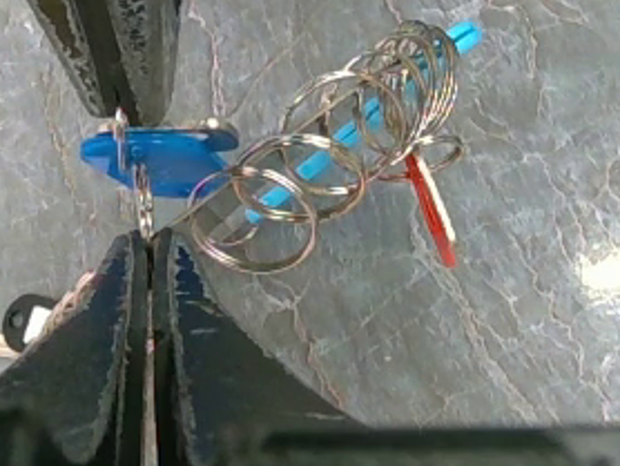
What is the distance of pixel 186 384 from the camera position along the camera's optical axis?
0.086 m

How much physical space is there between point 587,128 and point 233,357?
0.209 m

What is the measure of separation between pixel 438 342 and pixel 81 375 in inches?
7.83

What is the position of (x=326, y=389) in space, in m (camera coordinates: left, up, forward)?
(-0.004, -0.048, 0.282)

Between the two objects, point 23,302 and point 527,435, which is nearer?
point 527,435

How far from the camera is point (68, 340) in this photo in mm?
97

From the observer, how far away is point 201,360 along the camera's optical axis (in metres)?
0.094

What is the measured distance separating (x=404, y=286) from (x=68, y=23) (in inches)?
7.53

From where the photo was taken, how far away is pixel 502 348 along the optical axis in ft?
0.888

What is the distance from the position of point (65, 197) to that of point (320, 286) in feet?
0.346

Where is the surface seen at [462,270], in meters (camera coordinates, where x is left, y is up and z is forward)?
(-0.045, -0.011, 0.279)

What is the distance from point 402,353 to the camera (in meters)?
0.278

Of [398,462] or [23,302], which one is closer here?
[398,462]

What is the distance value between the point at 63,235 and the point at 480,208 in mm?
149

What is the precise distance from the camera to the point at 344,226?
0.292 m

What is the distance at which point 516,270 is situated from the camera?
0.275m

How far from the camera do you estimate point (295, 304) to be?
29.0 centimetres

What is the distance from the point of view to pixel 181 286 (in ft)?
0.393

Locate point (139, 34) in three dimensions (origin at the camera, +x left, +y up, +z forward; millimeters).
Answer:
(22, 25, 109)

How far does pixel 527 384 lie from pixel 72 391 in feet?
0.667
